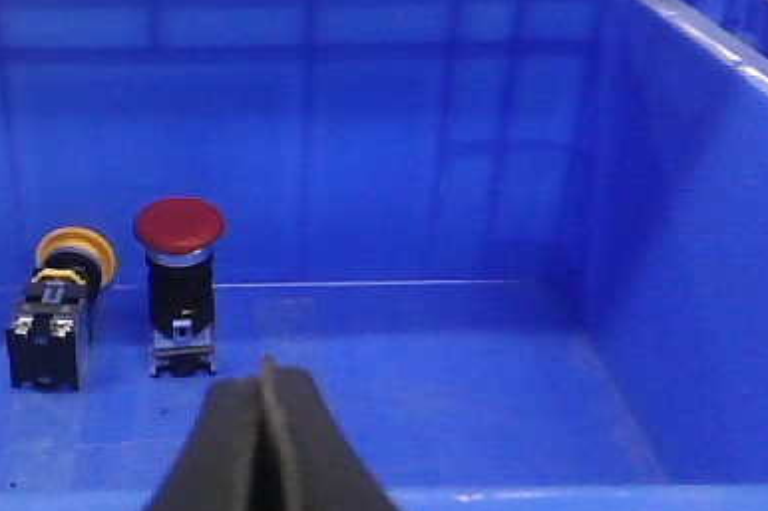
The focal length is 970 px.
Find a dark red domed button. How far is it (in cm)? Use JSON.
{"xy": [178, 227], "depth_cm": 39.0}
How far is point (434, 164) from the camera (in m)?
0.441
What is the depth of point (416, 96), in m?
0.427
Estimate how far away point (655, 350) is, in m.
0.372
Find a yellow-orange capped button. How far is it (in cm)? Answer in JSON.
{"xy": [72, 239], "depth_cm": 45.1}
